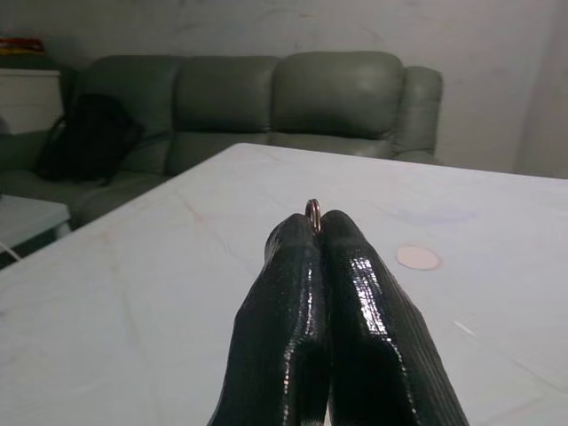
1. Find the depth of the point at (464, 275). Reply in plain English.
The depth of the point at (464, 275) is 36.1 cm.
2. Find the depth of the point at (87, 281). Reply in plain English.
The depth of the point at (87, 281) is 34.2 cm.
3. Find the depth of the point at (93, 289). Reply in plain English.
The depth of the point at (93, 289) is 33.1 cm.
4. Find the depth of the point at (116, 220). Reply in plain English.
The depth of the point at (116, 220) is 46.4 cm.
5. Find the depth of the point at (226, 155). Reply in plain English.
The depth of the point at (226, 155) is 82.6 cm.
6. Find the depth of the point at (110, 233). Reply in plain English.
The depth of the point at (110, 233) is 43.1 cm.
